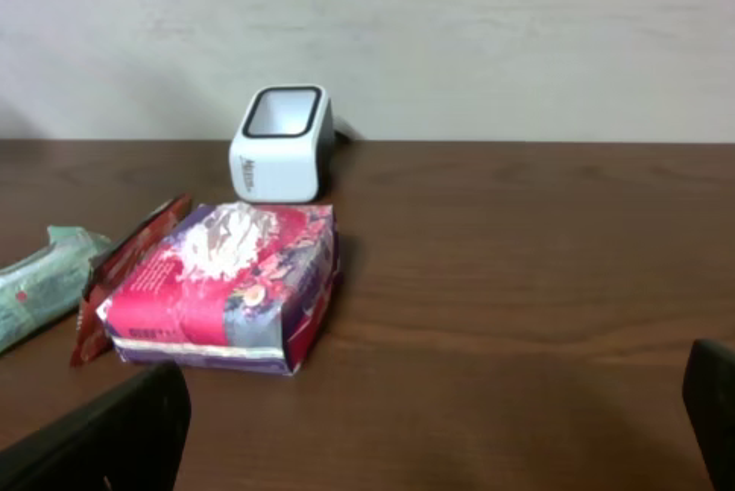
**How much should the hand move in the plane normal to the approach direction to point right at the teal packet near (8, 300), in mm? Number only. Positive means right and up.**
[-282, -118]

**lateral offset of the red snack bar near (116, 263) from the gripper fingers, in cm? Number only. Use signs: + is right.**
-23.3

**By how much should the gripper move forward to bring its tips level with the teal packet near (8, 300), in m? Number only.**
0.202

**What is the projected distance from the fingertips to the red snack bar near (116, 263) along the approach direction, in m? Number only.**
0.246

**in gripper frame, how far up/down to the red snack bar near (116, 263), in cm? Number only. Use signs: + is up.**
-11.5

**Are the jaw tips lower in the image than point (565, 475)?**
no

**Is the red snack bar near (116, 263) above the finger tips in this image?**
yes

